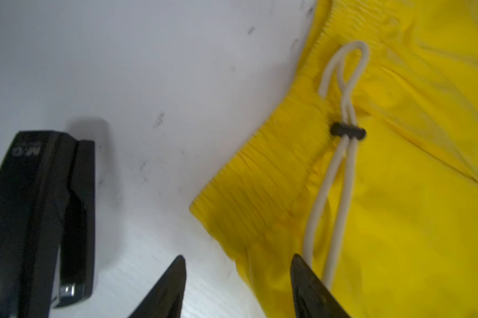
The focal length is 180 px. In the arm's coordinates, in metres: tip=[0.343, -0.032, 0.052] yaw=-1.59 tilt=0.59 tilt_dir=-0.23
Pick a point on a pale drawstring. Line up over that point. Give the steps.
Pale drawstring: at (347, 146)
Where the gripper would land: (227, 238)
Error right in the picture ≈ 0.091 m
Error up in the picture ≈ 0.065 m
Picture right, in the arm's axes = (cos(yaw), sin(yaw)) = (cos(-1.59), sin(-1.59)) = (-0.019, -1.000)
Picture up, in the arm's axes = (-sin(yaw), cos(yaw)) = (1.000, -0.019)
Move = error right × picture right + error up × picture up = 0.091 × (-0.019, -1.000) + 0.065 × (1.000, -0.019) = (0.063, -0.092) m
New position = tip + move = (0.343, -0.032) + (0.063, -0.092) = (0.406, -0.124) m
Distance to move = √(0.063² + (-0.092)²) = 0.112 m
Lined up before moving (within 0.02 m)? 0.112 ≥ 0.02, so no
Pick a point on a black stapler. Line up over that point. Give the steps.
Black stapler: at (36, 230)
Where the gripper would land: (227, 238)
Error right in the picture ≈ -0.097 m
Error up in the picture ≈ 0.017 m
Picture right, in the arm's axes = (cos(yaw), sin(yaw)) = (cos(-1.59), sin(-1.59)) = (-0.019, -1.000)
Picture up, in the arm's axes = (-sin(yaw), cos(yaw)) = (1.000, -0.019)
Move = error right × picture right + error up × picture up = -0.097 × (-0.019, -1.000) + 0.017 × (1.000, -0.019) = (0.019, 0.097) m
New position = tip + move = (0.343, -0.032) + (0.019, 0.097) = (0.362, 0.065) m
Distance to move = √(0.019² + 0.097²) = 0.099 m
Lined up before moving (within 0.02 m)? 0.099 ≥ 0.02, so no
